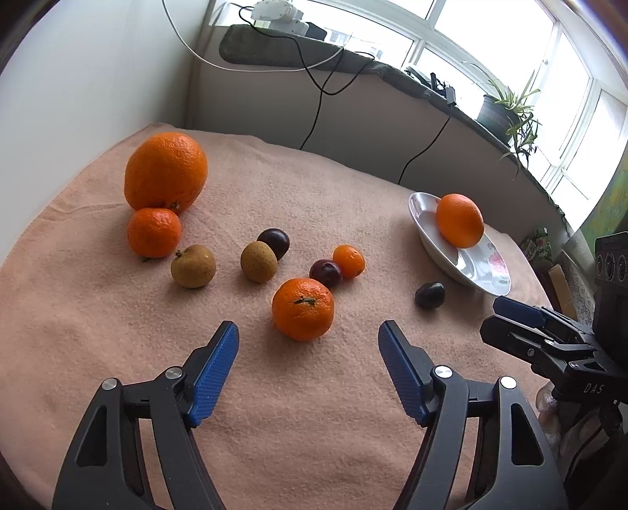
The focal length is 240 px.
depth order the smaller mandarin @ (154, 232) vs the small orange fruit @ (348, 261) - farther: the small orange fruit
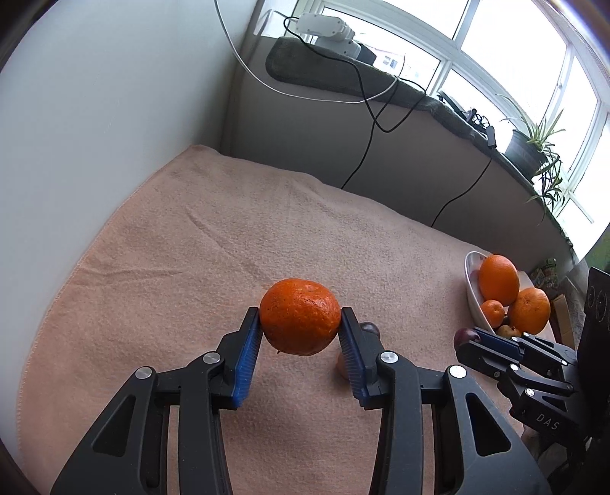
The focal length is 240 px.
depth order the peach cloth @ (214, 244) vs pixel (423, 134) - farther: pixel (423, 134)
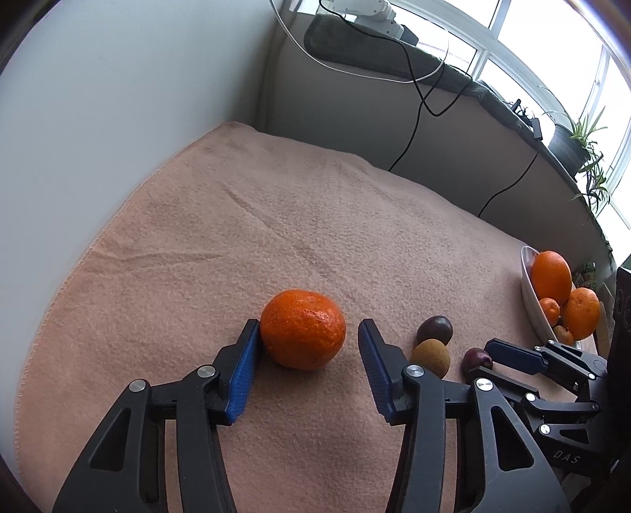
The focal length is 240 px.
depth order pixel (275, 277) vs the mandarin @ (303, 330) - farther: pixel (275, 277)
